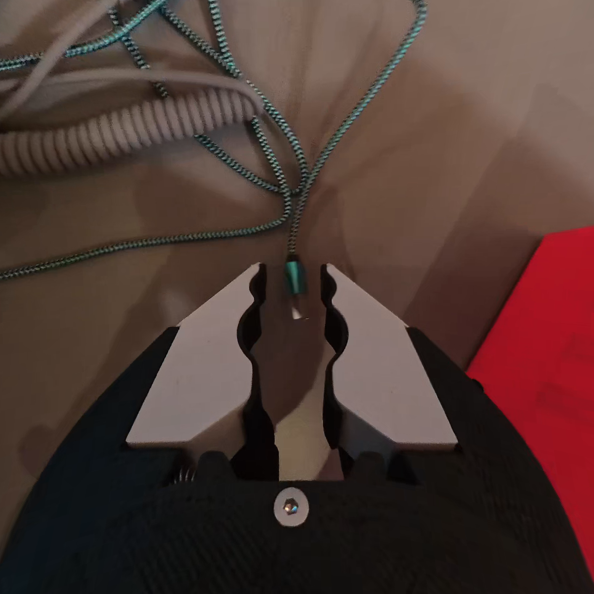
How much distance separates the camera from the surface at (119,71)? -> Roughly 0.134 m
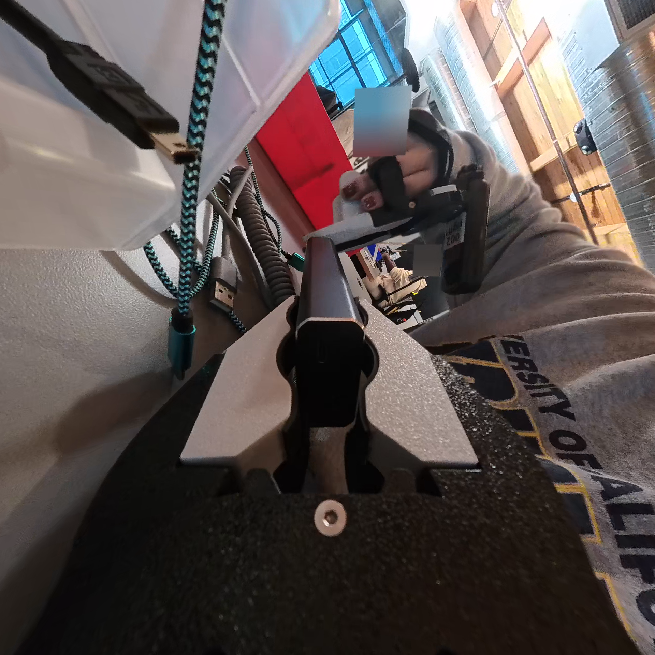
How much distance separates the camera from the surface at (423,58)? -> Roughly 4.532 m
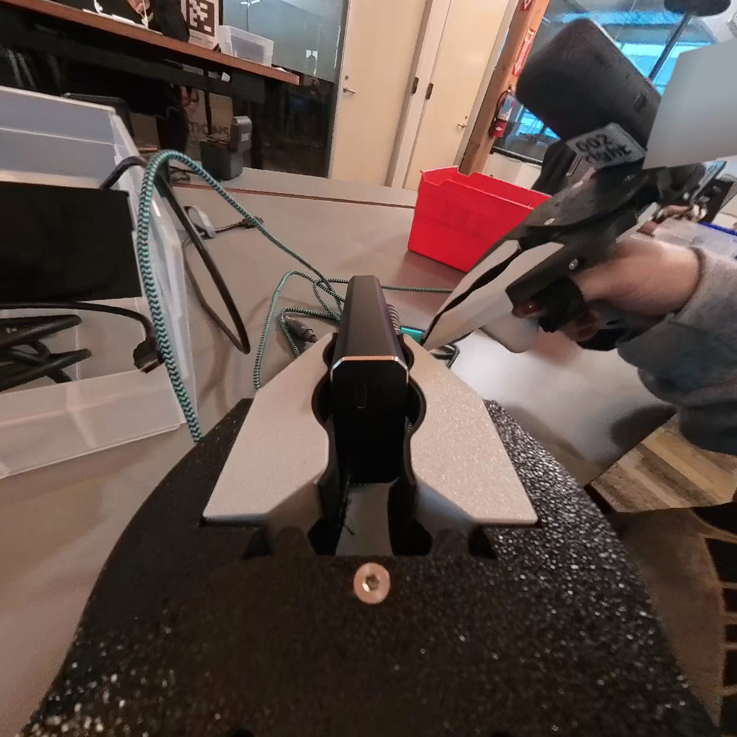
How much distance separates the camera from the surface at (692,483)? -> Roughly 1.260 m
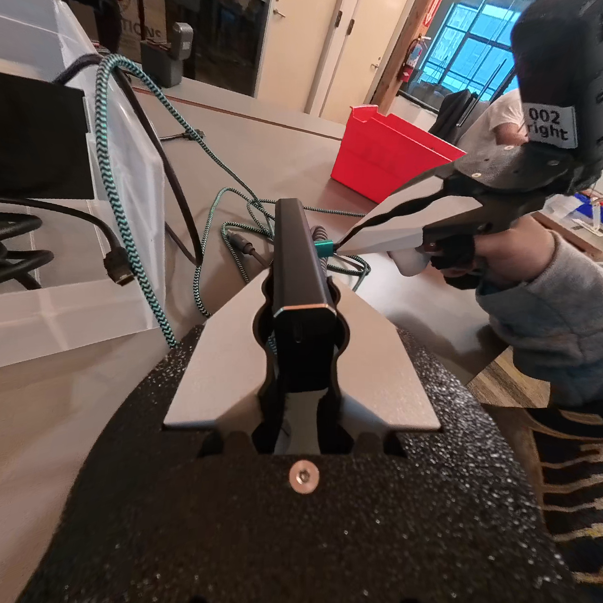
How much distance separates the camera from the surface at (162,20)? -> Roughly 2.689 m
